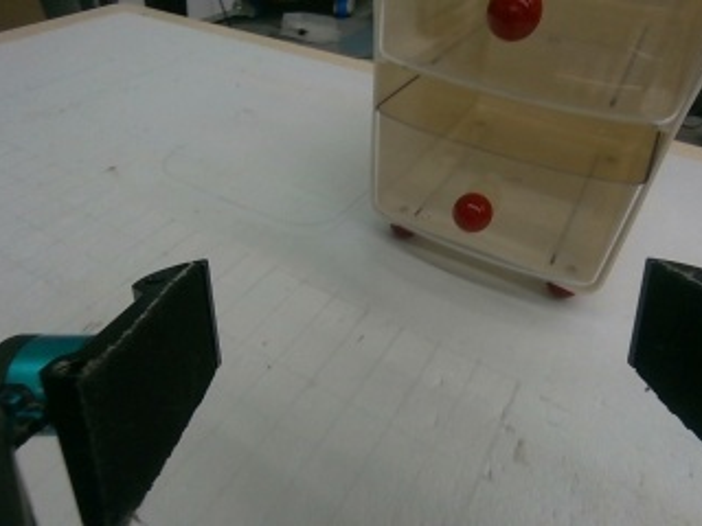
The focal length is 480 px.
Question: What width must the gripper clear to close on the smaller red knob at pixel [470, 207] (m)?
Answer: Around 0.017 m across.

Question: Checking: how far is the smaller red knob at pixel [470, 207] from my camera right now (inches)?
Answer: I'd estimate 8.0 in.

